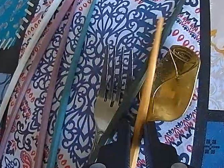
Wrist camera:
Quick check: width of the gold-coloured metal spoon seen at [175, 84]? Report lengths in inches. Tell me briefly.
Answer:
Somewhere near 1 inch.
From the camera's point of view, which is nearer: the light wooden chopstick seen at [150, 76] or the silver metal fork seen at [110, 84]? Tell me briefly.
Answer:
That's the light wooden chopstick.
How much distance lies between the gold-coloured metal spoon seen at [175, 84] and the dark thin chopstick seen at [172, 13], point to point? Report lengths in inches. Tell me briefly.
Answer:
Somewhere around 2 inches.
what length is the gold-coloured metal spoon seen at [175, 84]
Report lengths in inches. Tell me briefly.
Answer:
Roughly 2 inches.
